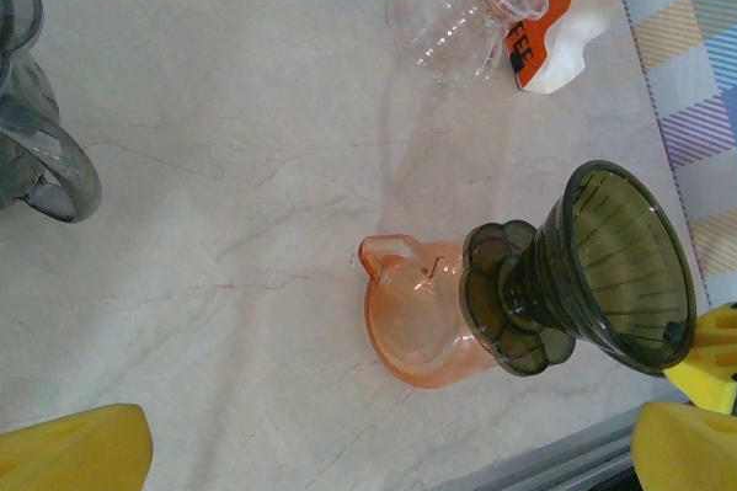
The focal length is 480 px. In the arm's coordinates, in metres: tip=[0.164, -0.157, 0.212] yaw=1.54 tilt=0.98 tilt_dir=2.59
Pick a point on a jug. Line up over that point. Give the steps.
Jug: at (37, 147)
Spot straight below the gripper: (151, 425)
Error right in the image ~ -0.071 m
Error up in the image ~ 0.094 m
Image right, in the arm's axes = (cos(yaw), sin(yaw)) = (cos(1.54), sin(1.54)) = (0.031, 1.000)
Image up, in the arm's axes = (-sin(yaw), cos(yaw)) = (-1.000, 0.031)
Move = error right * image right + error up * image up = -0.071 * (0.031, 1.000) + 0.094 * (-1.000, 0.031) = (-0.096, -0.068) m
Goal = tip + move = (0.164, -0.157) + (-0.096, -0.068) = (0.068, -0.225) m
Distance to move = sqrt((-0.096)**2 + (-0.068)**2) = 0.118 m
Lined up before moving (within 0.02 m)? 0.118 >= 0.02, so no
